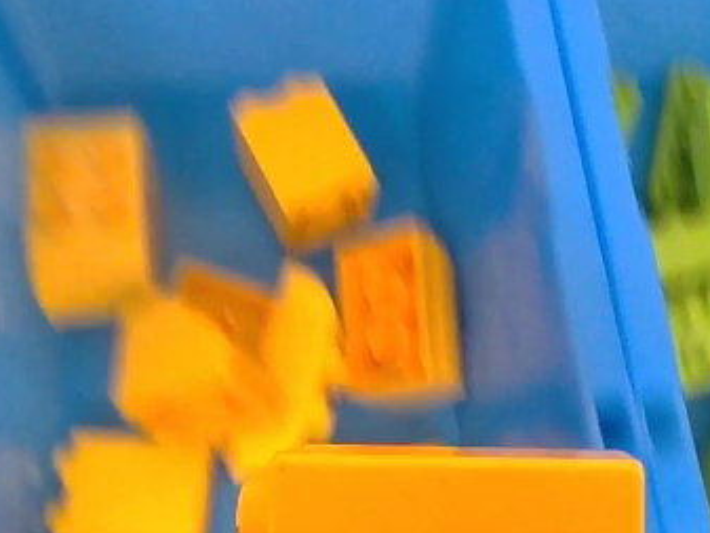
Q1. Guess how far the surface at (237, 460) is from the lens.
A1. 23.6 cm

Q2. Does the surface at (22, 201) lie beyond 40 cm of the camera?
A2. No

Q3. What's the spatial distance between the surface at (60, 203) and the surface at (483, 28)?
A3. 12.9 cm

